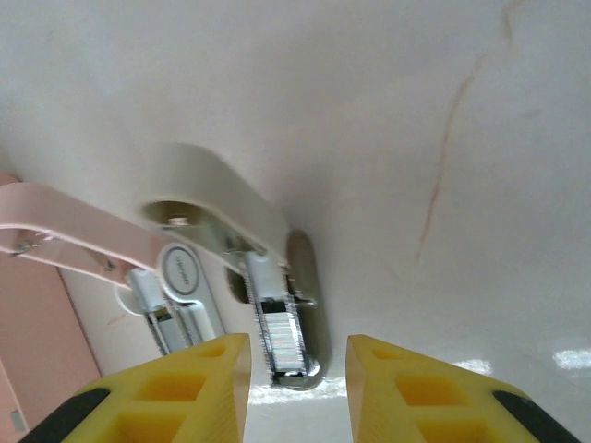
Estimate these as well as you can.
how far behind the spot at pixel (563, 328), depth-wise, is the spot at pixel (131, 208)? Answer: By about 2.1 inches.
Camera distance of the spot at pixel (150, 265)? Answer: Depth: 5.5 inches.
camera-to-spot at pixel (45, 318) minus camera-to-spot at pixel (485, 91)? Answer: The gap is 2.2 inches.
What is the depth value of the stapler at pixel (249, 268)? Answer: Roughly 5.2 inches.
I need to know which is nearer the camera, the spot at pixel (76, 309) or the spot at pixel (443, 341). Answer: The spot at pixel (443, 341) is in front.
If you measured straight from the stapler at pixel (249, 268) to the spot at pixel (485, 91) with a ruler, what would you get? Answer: I get 4.0 inches.
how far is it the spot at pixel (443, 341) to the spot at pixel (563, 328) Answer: About 1.5 inches.
